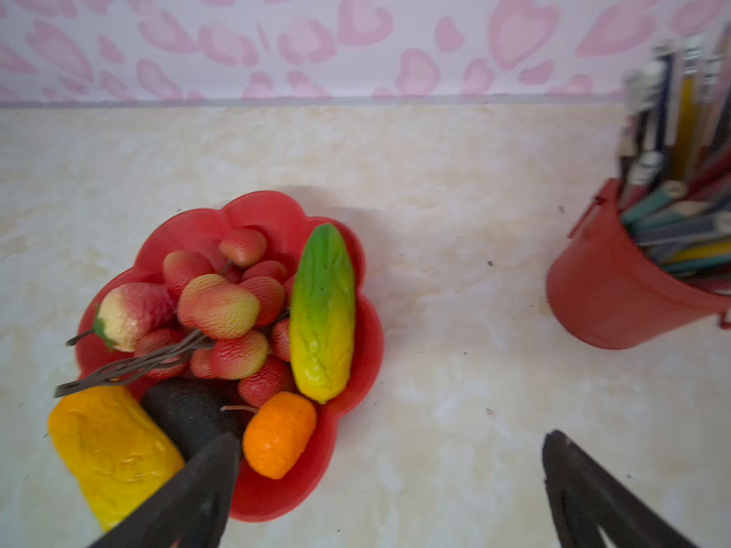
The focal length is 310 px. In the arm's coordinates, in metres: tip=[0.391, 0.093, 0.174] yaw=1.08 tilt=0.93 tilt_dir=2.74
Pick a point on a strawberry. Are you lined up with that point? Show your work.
Strawberry: at (239, 356)
Going straight down, the gripper lands at: (408, 440)
Offset right in the image ≈ -0.114 m
Offset up in the image ≈ 0.050 m
Image right, in the arm's axes = (cos(yaw), sin(yaw)) = (cos(1.08), sin(1.08)) = (0.471, 0.882)
Image up, in the arm's axes = (-sin(yaw), cos(yaw)) = (-0.882, 0.471)
Move = offset right * image right + offset up * image up = -0.114 * (0.471, 0.882) + 0.050 * (-0.882, 0.471) = (-0.098, -0.077) m
Target = tip + move = (0.391, 0.093) + (-0.098, -0.077) = (0.293, 0.016) m
Distance to move = sqrt((-0.098)^2 + (-0.077)^2) = 0.125 m
Lined up (within 0.02 m)? 0.125 >= 0.02, so no
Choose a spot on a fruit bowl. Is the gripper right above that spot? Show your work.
Fruit bowl: at (269, 212)
Going straight down, the gripper lands at: (408, 440)
Offset right in the image ≈ -0.124 m
Offset up in the image ≈ 0.182 m
Image right, in the arm's axes = (cos(yaw), sin(yaw)) = (cos(1.08), sin(1.08)) = (0.471, 0.882)
Image up, in the arm's axes = (-sin(yaw), cos(yaw)) = (-0.882, 0.471)
Move = offset right * image right + offset up * image up = -0.124 * (0.471, 0.882) + 0.182 * (-0.882, 0.471) = (-0.219, -0.024) m
Target = tip + move = (0.391, 0.093) + (-0.219, -0.024) = (0.172, 0.069) m
Distance to move = sqrt((-0.219)^2 + (-0.024)^2) = 0.220 m
Lined up (within 0.02 m)? 0.220 >= 0.02, so no
